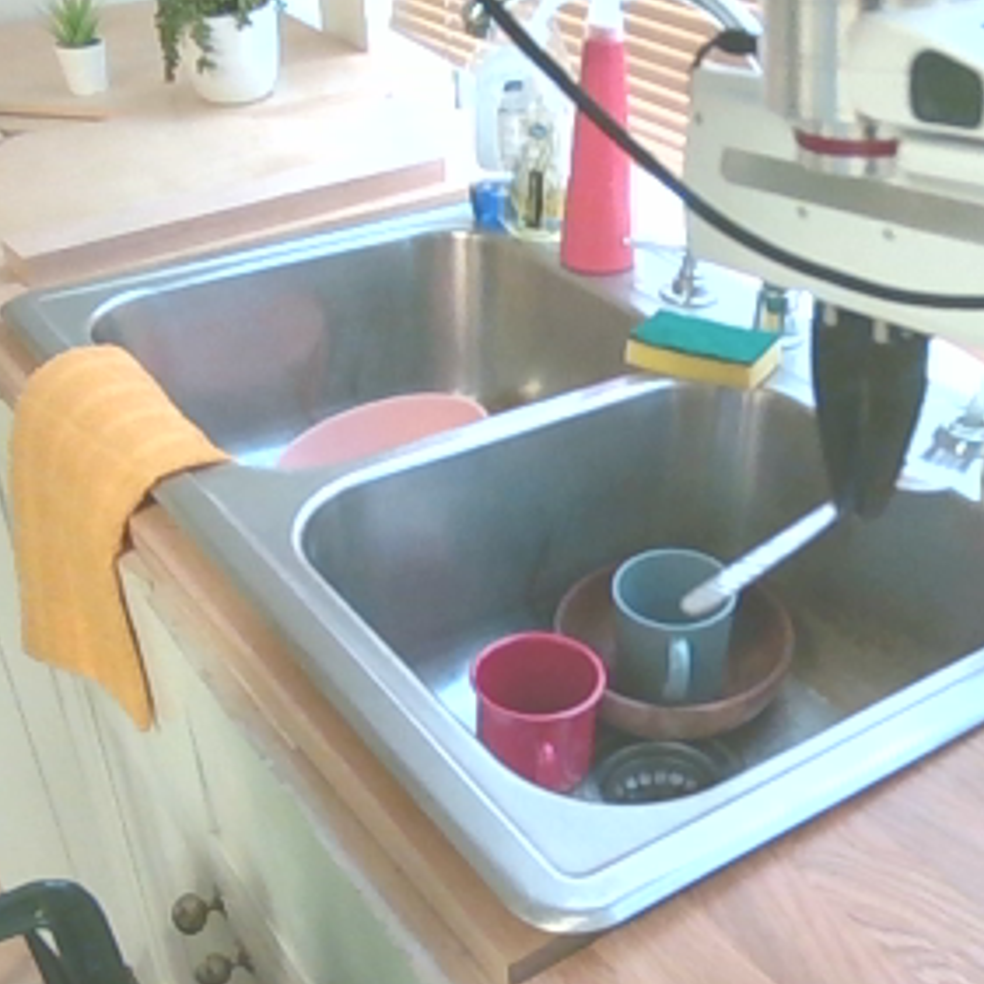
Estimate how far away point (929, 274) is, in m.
0.506
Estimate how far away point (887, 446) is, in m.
0.585
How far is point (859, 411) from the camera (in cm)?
57.8
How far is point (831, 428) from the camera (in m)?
0.597
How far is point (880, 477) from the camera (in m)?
0.595
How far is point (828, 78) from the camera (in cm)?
47.9
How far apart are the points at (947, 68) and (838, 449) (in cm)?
18.6
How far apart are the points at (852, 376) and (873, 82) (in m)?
0.138
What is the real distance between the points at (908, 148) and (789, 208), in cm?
7.9
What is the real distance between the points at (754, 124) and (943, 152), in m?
0.107
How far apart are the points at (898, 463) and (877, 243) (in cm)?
11.0
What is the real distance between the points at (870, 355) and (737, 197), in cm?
8.9
